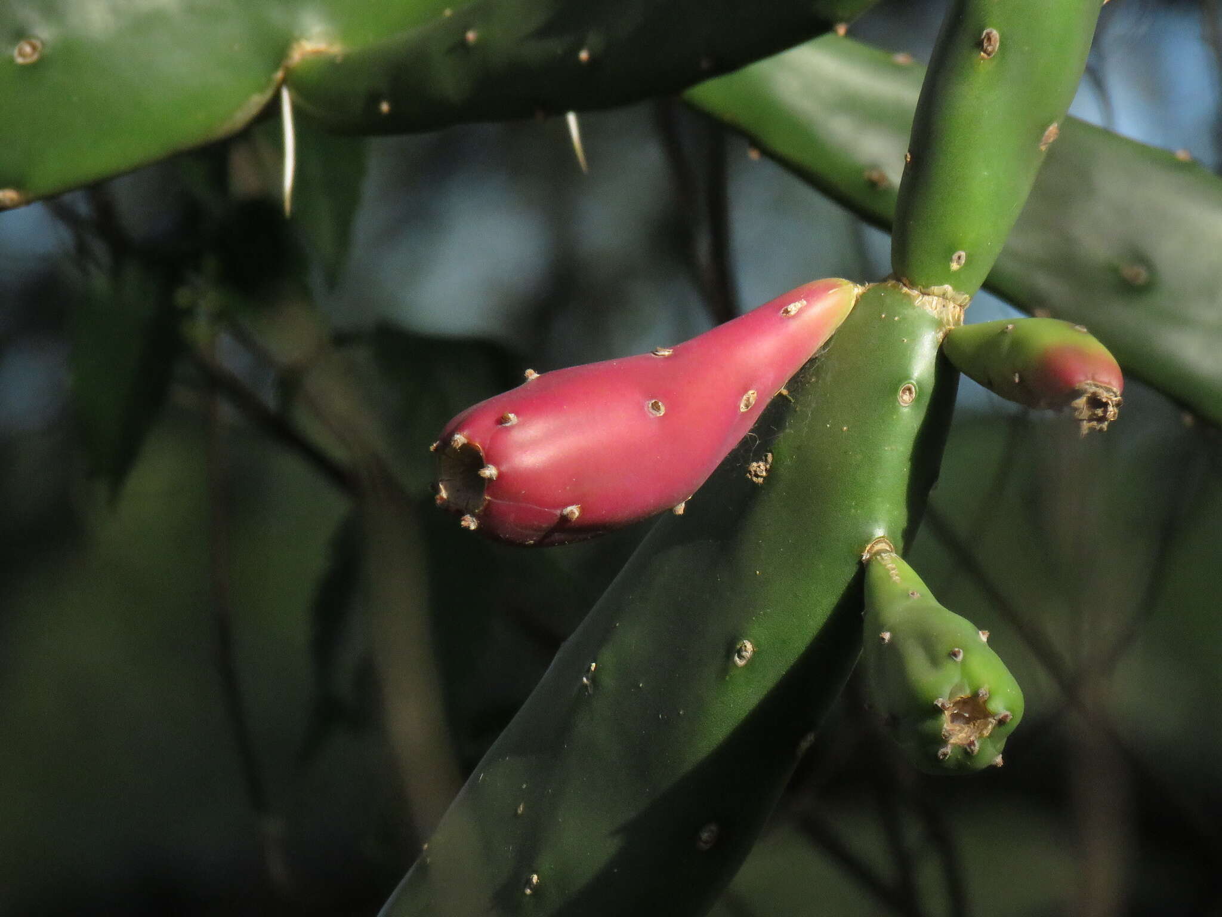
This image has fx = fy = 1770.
How long is the pink cactus fruit at pixel 625,425, measured along its longest visible side?
Answer:
2.2 in
How much is the width of the pink cactus fruit at pixel 625,425?
Answer:
0.8 in
depth of the unripe green fruit at pixel 932,674
Answer:
8.2 in
Between the unripe green fruit at pixel 932,674 and the pink cactus fruit at pixel 625,425, how far is it?
Answer:
1.9 in
